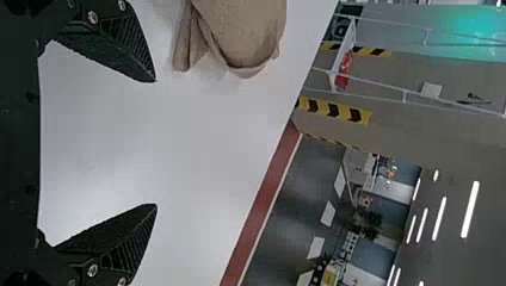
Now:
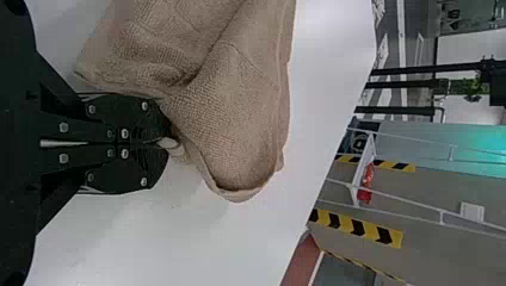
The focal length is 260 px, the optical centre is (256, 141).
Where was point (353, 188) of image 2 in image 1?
[332, 75]
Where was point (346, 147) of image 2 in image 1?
[328, 34]
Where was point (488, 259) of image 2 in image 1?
[434, 127]
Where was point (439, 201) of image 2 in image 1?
[405, 83]
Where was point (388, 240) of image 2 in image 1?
[358, 118]
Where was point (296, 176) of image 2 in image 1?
[291, 59]
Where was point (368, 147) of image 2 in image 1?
[348, 33]
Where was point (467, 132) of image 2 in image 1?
[445, 14]
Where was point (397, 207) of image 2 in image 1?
[370, 91]
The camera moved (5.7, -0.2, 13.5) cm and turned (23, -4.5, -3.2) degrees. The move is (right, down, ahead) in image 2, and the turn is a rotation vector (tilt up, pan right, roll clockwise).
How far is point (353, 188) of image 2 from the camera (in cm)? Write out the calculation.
Match in image 1: (332, 75)
Lens distortion: small
Without the rotation = (332, 75) rotated by (-23, 4.5, 3.2) degrees = (354, 186)
Shift in y = 186 - 188 = -2 px, too small to triangulate
Estimated depth ~ 186.8 cm
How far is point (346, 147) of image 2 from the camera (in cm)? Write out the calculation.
Match in image 1: (328, 34)
Lens distortion: small
Without the rotation = (328, 34) rotated by (-23, 4.5, 3.2) degrees = (347, 147)
Shift in x = 347 - 346 = 1 px, too small to triangulate
Estimated depth ~ 259.5 cm
